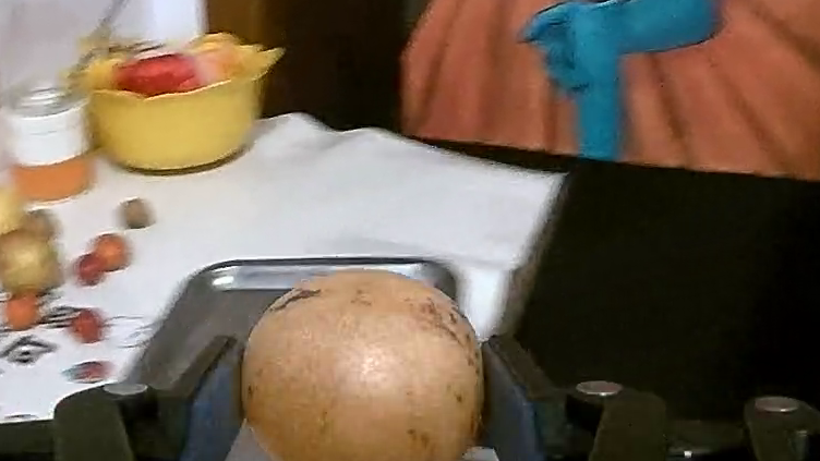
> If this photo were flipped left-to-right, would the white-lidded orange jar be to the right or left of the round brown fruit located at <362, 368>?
right
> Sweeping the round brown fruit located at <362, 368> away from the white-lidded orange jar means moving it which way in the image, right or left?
right
